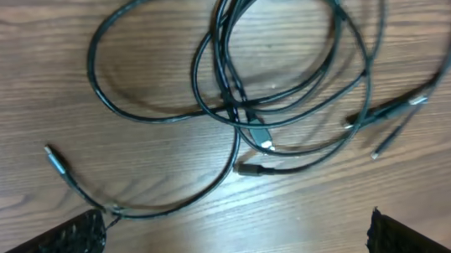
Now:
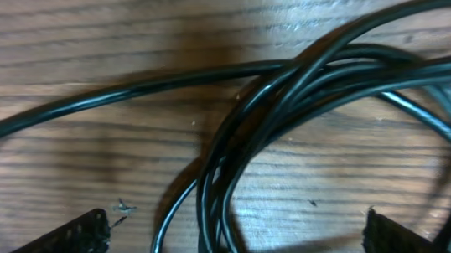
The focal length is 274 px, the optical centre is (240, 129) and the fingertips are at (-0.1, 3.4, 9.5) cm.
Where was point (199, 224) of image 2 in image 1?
[215, 59]
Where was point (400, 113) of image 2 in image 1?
out of view
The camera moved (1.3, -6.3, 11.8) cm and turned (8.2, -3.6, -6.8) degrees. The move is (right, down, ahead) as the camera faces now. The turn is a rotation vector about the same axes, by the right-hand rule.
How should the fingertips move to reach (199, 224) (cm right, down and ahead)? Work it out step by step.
In image 1: (215, 59)
Lens distortion: small
Without the rotation = (215, 59) rotated by (-8.2, 3.6, 6.8) degrees = (239, 98)
Disparity in y = 98 - 224 = -126 px
Pixels from centre = 98 - 129 = -31 px
Depth = (focal length · move down - pixels from centre · move ahead) / disparity = (274 · (-6.3) - (-31) · 11.8) / (-126) = (-1726.2 - (-365.8)) / (-126) = -1360.4 / (-126) = 10.8 cm
Right of the camera = (x - centre x) · depth / focal length = (199 - 240) · 10.8 / 274 = -1.6 cm
Down from the camera = (y - centre y) · depth / focal length = (224 - 129) · 10.8 / 274 = 3.7 cm
From the fingertips = (right, down, depth) - fingertips = (-1.6, 3.7, 10.8) - (-0.1, 3.4, 9.5) = (-1.5, 0.3, 1.3) cm
If I closed now, would that point be between the fingertips? maybe
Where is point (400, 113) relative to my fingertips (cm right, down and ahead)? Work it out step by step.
In image 1: out of view, so can't triangulate
Estimated depth ≈ 10.4 cm
Right of the camera = (x - centre x) · depth / focal length = (400 - 240) · 10.4 / 274 = 6.1 cm
Down from the camera = (y - centre y) · depth / focal length = (113 - 129) · 10.4 / 274 = -0.6 cm
From the fingertips = (right, down, depth) - fingertips = (6.1, -0.6, 10.4) - (-0.1, 3.4, 9.5) = (6.2, -4.0, 0.9) cm
If I closed now, would that point be between the fingertips? no
